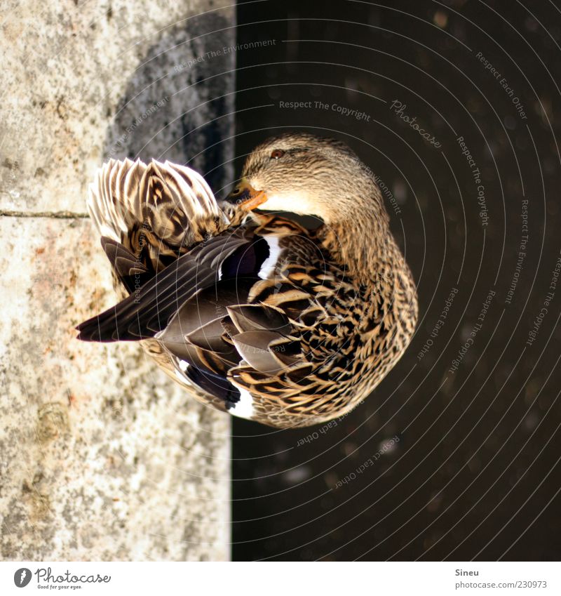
How much is the distance from the female mallard duck at pixel (x=259, y=279) to pixel (x=357, y=484)?
A. 26.8 centimetres B. 15.8 centimetres C. 45.3 centimetres
Answer: A.
depth from camera for the female mallard duck at pixel (x=259, y=279)
A. 117.3 centimetres B. 200.9 centimetres C. 40.0 centimetres D. 68.5 centimetres
Answer: D.
Depth order question: does pixel (x=199, y=222) come after pixel (x=357, y=484) going away from the camera?
A. Yes B. No
Answer: B.
Range to pixel (x=376, y=300)?
A. 122.2 centimetres B. 72.0 centimetres
Answer: B.
